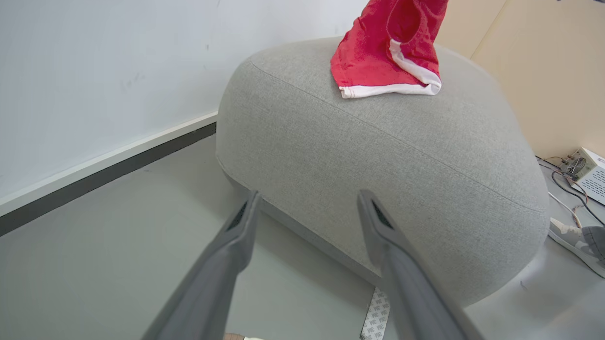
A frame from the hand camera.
<question>What's the as-the-crow-flies distance from the pale wall at (x=87, y=66) to the tan panel at (x=553, y=90)?</question>
<answer>Estimated: 70.8 inches.</answer>
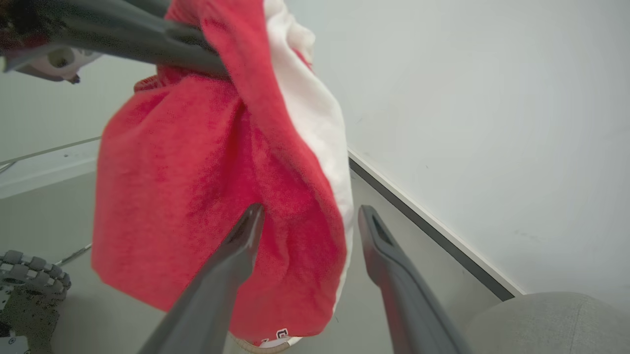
<question>What's the as-the-crow-flies distance from the point at (x=525, y=175) to the point at (x=536, y=124)?</question>
<answer>Estimated: 4.4 inches.</answer>
